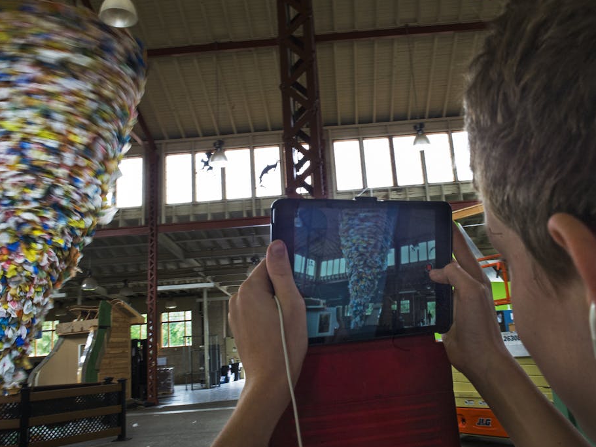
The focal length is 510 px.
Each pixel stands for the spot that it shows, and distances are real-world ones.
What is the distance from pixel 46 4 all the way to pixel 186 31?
10274 millimetres

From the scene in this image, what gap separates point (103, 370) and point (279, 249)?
10639 mm

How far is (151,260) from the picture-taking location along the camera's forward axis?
12714mm

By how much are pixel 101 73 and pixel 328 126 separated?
1326 centimetres

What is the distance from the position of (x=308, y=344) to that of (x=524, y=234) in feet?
1.61

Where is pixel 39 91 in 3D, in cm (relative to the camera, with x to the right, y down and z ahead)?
(-87, -45, 174)

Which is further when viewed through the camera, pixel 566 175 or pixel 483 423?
pixel 483 423

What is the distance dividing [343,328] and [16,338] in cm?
307

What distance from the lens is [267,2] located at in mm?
10515

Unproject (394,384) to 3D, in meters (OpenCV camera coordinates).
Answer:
(0.17, 0.28, 0.89)

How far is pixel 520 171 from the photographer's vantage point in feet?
1.37

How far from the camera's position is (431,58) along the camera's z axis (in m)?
12.4

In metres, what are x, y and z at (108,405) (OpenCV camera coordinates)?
(-2.06, 1.98, 5.82)

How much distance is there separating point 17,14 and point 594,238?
1.84 meters

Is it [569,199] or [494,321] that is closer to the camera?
[569,199]

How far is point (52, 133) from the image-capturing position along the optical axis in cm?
181

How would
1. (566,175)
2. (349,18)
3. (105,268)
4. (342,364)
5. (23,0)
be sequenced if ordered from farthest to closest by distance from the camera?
1. (105,268)
2. (349,18)
3. (23,0)
4. (342,364)
5. (566,175)

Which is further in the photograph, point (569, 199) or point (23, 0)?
point (23, 0)

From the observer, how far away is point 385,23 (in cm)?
1134

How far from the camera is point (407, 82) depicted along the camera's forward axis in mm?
13307

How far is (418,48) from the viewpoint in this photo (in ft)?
40.0

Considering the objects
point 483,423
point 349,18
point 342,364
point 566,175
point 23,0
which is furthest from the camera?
point 349,18

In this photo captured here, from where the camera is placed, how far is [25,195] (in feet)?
6.68
